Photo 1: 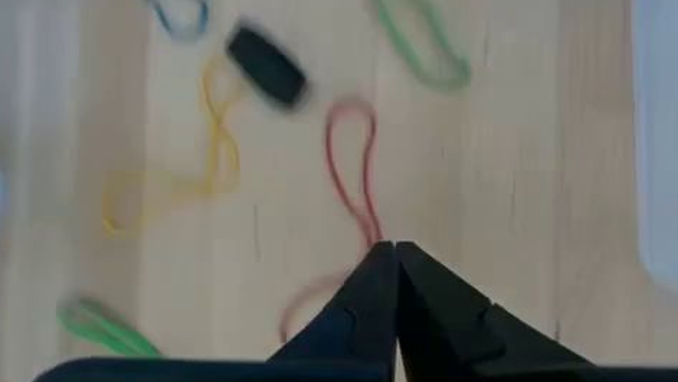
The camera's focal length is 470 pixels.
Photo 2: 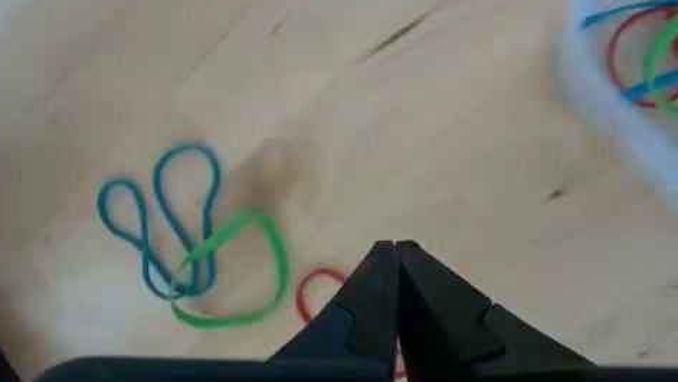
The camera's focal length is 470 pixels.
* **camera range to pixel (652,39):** 163 mm
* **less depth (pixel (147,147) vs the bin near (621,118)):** the bin near (621,118)
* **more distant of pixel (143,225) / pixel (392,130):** pixel (143,225)
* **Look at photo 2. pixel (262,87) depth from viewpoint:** 206 mm
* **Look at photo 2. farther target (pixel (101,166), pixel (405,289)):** pixel (101,166)
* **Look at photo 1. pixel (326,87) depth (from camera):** 260 mm
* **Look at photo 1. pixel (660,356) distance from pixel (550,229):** 80 mm
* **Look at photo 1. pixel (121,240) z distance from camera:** 283 mm
